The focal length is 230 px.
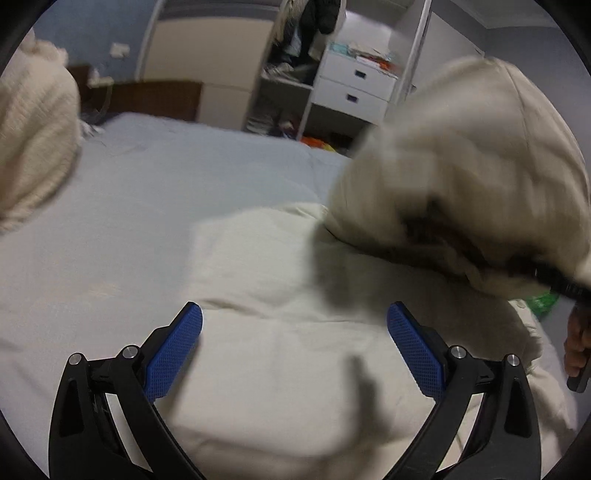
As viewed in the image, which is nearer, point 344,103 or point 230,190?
point 230,190

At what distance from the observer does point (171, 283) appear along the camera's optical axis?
19.4cm

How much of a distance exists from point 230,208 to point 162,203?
0.110 metres

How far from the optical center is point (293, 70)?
116.9cm

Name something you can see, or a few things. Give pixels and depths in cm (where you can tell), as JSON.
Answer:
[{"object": "bed", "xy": [155, 192], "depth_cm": 32.6}, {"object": "cream coat", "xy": [281, 355]}]

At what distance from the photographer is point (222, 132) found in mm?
727

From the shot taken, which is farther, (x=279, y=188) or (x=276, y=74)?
(x=276, y=74)

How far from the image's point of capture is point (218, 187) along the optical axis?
39.1 centimetres

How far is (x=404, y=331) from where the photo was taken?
0.092m

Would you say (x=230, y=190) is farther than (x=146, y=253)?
Yes

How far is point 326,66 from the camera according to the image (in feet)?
3.645

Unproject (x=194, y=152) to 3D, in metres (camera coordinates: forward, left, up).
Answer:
(0.512, 0.254, 0.227)

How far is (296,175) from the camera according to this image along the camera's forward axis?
1.753 ft

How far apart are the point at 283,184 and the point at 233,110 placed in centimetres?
103.2

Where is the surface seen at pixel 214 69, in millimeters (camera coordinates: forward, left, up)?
(1005, 472, 1023)

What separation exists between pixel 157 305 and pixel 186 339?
0.319 feet

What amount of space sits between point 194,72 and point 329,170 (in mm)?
1126

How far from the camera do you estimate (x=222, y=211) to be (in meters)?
0.328
